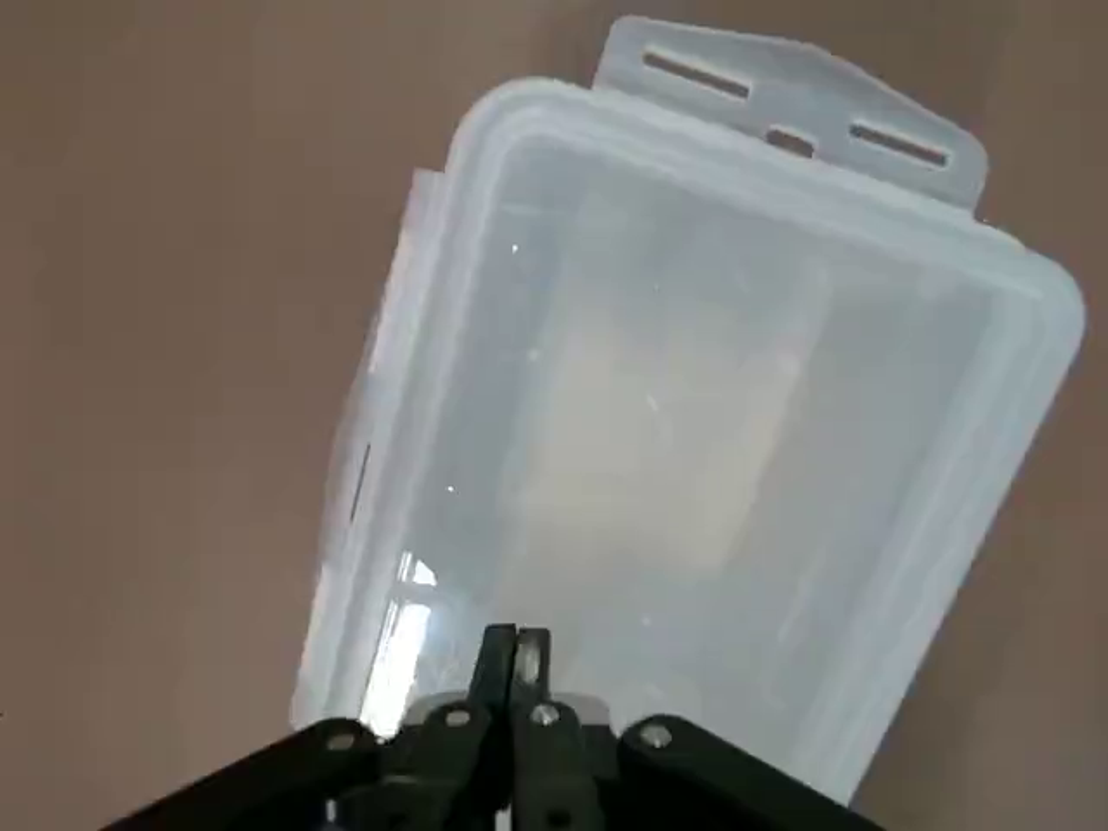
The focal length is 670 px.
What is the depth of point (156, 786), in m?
0.34
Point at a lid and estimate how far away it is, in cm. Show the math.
Pixel: (714, 388)
Edge pixels: (377, 341), (1006, 486)
Apparent span = sqrt((1006 - 377)^2 + (486 - 341)^2) = 645 px
Real span: about 24.0 cm
Distance from the camera = focal length * real span / apparent span = 670 * 24.0 / 645 = 24.9 cm
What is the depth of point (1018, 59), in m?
0.25
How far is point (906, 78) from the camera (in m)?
0.25
